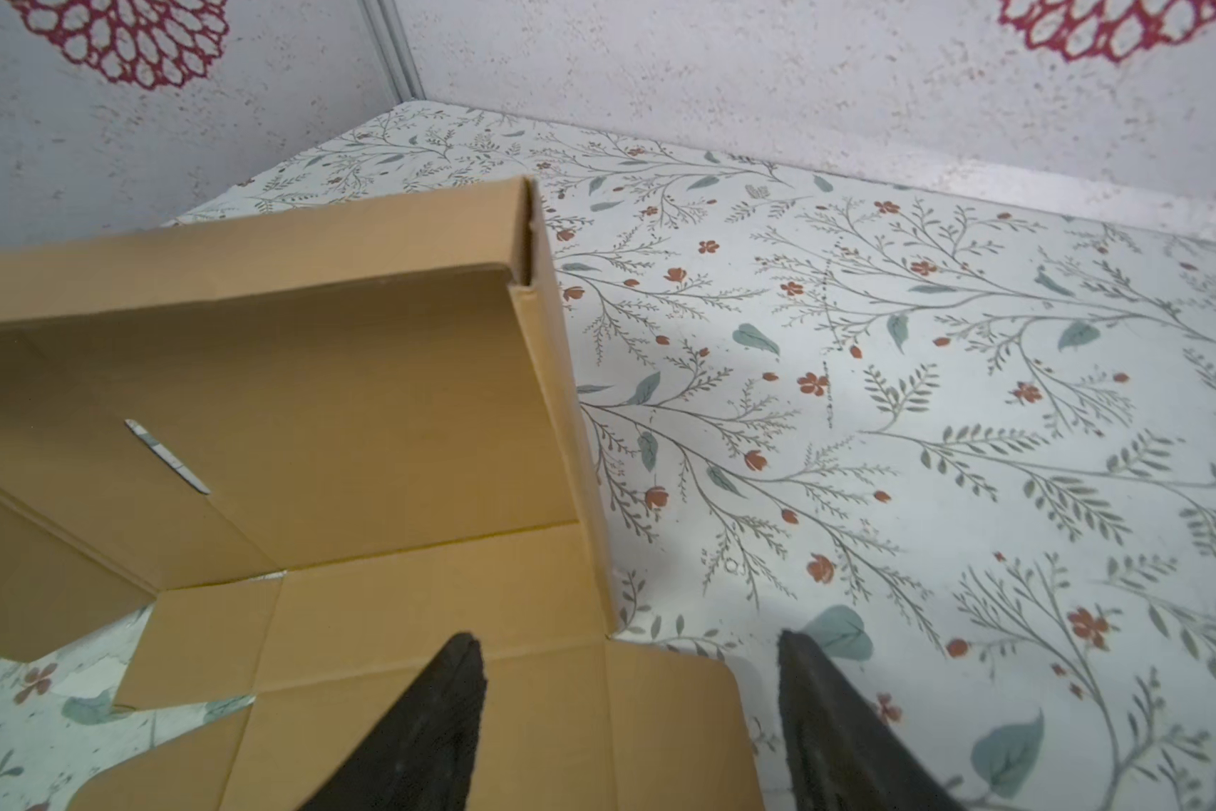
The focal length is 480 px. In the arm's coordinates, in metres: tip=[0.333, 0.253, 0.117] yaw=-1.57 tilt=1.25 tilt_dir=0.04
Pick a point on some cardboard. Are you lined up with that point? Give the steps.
Cardboard: pixel (339, 356)
Where the gripper would land, going straight down: (666, 767)
Error right in the picture ~ -0.089 m
Error up in the picture ~ 0.078 m
Picture right, in the arm's axes = (cos(yaw), sin(yaw)) = (cos(-1.57), sin(-1.57)) = (0.001, -1.000)
Picture up, in the arm's axes = (-sin(yaw), cos(yaw)) = (1.000, 0.001)
Move = error right * picture right + error up * picture up = -0.089 * (0.001, -1.000) + 0.078 * (1.000, 0.001) = (0.078, 0.089) m
Target = tip + move = (0.333, 0.253) + (0.078, 0.089) = (0.411, 0.342) m
Distance to move = sqrt(0.078**2 + 0.089**2) = 0.118 m
Lined up (within 0.02 m)? 0.118 >= 0.02, so no
